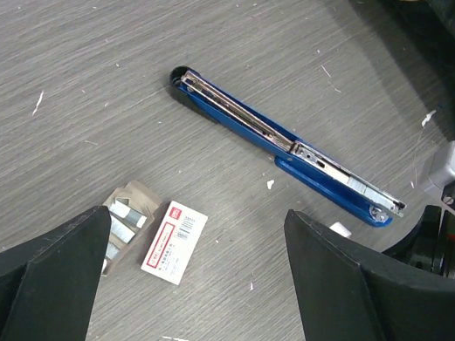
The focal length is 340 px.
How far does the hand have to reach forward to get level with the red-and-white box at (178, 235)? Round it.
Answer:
3 inches
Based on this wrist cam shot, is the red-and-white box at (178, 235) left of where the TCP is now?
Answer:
yes
